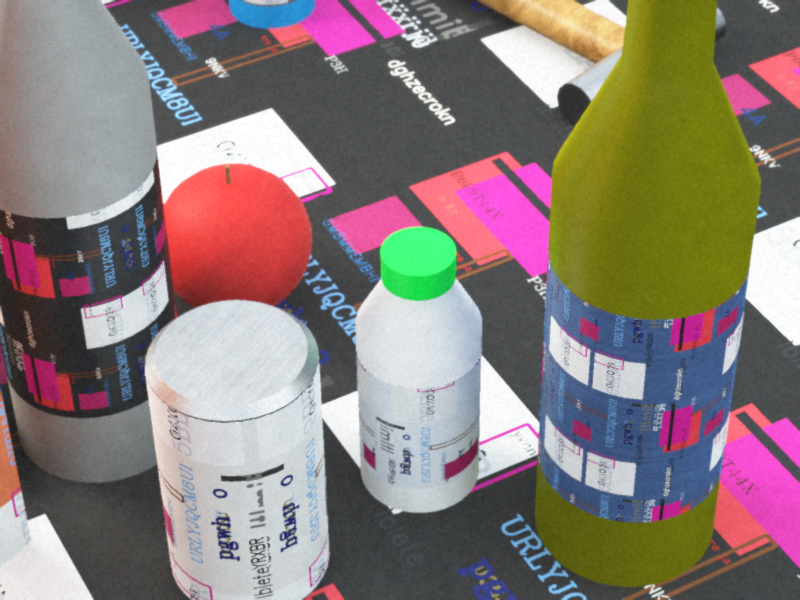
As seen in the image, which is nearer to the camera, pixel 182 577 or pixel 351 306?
pixel 182 577

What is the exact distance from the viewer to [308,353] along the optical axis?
757 millimetres

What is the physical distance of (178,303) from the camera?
96.1 cm

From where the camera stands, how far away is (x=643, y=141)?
693 millimetres

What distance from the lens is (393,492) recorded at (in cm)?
85.5

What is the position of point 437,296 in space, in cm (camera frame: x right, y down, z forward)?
(1.5, -0.1, 79.3)

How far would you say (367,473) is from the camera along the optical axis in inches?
33.95

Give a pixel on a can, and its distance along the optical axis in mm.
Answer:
(240, 451), 747 mm

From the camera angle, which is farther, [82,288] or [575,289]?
[82,288]

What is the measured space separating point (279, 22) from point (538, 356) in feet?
0.99

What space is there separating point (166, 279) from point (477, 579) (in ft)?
0.59

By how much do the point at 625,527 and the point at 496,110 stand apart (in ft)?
1.09

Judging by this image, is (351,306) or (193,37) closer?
(351,306)

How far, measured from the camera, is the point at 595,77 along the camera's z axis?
1049 mm

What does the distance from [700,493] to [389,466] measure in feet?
0.43

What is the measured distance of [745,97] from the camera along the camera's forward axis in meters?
1.08

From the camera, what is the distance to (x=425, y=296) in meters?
0.79

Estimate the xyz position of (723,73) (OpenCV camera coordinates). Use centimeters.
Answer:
(17.7, -12.4, 109.6)
